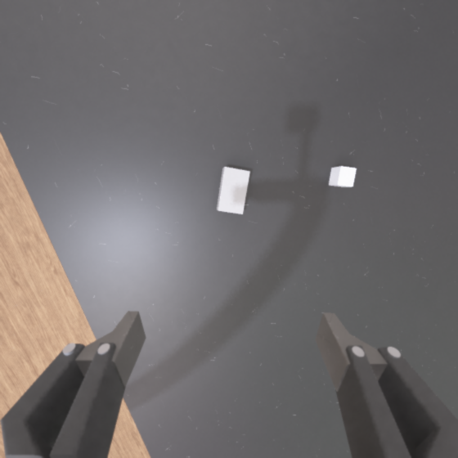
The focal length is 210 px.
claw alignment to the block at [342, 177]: Right: 221 mm, then up: 8 mm.
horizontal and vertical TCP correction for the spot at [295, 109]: Right: 125 mm, then up: 128 mm.
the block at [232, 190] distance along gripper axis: 294 mm.
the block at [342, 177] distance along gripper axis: 338 mm.
